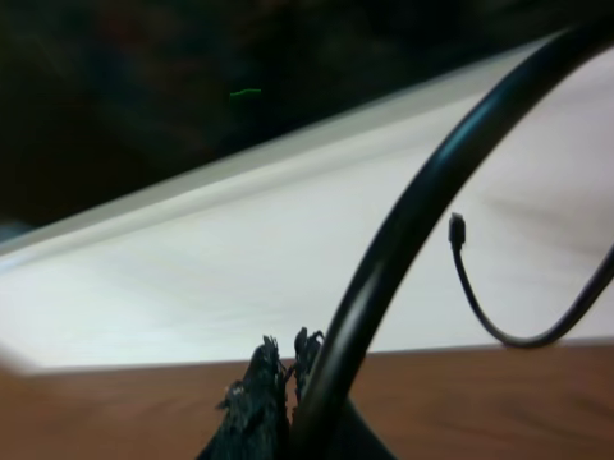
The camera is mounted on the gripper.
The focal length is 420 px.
Tell me the distance between the camera and point (18,109).
1: 63.7cm 2: 121.8cm 3: 445.4cm 4: 232.9cm
Answer: 2: 121.8cm
Tell me the distance between the camera and the small plug @ (457,230).
1: 42.9cm 2: 24.4cm
Answer: 1: 42.9cm
Tell me the distance between the camera and point (571,164).
1: 78.5cm 2: 35.7cm 3: 172.7cm
Answer: 2: 35.7cm
Tell me the distance between the camera and point (154,334).
1: 106.7cm 2: 162.1cm 3: 70.2cm 4: 46.2cm
Answer: 3: 70.2cm
Tell me the distance between the camera and point (95,235).
1: 16.4cm 2: 52.5cm 3: 93.9cm 4: 29.3cm
Answer: 2: 52.5cm
Tell me the distance between the camera and point (197,260).
1: 25.7cm 2: 52.3cm
Answer: 2: 52.3cm
Calculate the distance from point (18,109) to the small plug @ (457,230).
1: 136.6cm 2: 77.5cm
Answer: 1: 136.6cm
For this image, determine the depth of point (534,141).
1: 16.1cm 2: 34.5cm
Answer: 2: 34.5cm
